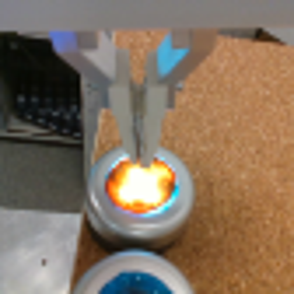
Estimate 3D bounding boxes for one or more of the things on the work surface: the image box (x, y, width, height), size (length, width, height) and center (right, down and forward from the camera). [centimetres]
- silver metal can: [84, 147, 112, 101], [6.5, 6.2, 4.0], [-0.5, 3.6, 23.5] cm

